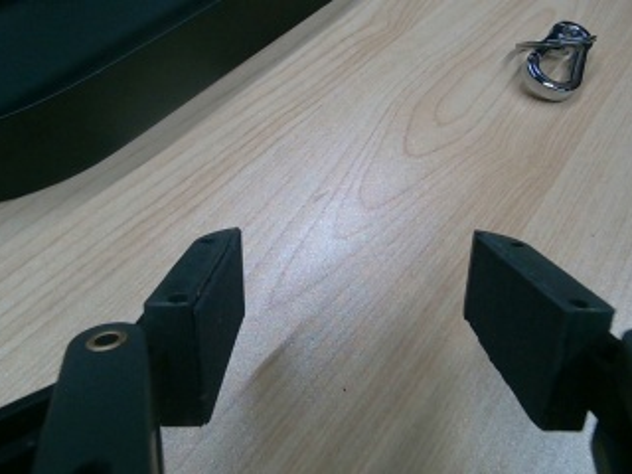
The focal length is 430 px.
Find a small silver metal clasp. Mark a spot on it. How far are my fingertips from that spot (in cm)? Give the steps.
Where the fingertips would meet: at (350, 265), depth ≈ 11.4 cm
Small silver metal clasp: at (567, 42), depth ≈ 17.3 cm
Ahead = object depth − fingertip depth = 17.3 − 11.4 = 5.9 cm
Right of the fingertips ≈ 9.3 cm
Down from the fingertips ≈ -8.7 cm
Total distance = √(ahead² + right² + down²) = √(5.9² + 9.3² + (-8.7)²) = 14.0 cm
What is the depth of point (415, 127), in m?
0.166
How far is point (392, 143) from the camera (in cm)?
16.2
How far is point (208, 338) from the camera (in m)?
0.074
